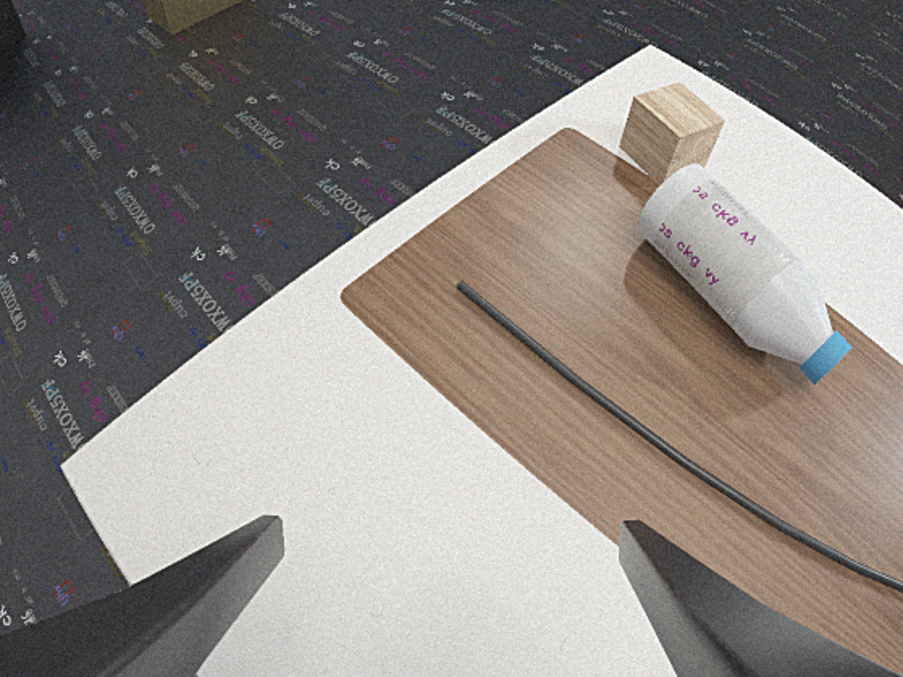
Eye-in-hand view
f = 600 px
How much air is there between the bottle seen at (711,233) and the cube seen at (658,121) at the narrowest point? 0.026 m
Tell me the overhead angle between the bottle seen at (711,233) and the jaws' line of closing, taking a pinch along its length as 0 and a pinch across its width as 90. 56 deg
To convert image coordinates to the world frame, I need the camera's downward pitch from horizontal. 60 deg
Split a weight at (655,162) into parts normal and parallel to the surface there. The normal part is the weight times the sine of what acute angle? 0 deg
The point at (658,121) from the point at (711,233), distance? 0.099 m
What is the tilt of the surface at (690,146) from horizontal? 90 deg
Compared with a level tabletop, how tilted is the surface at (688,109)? 0 deg
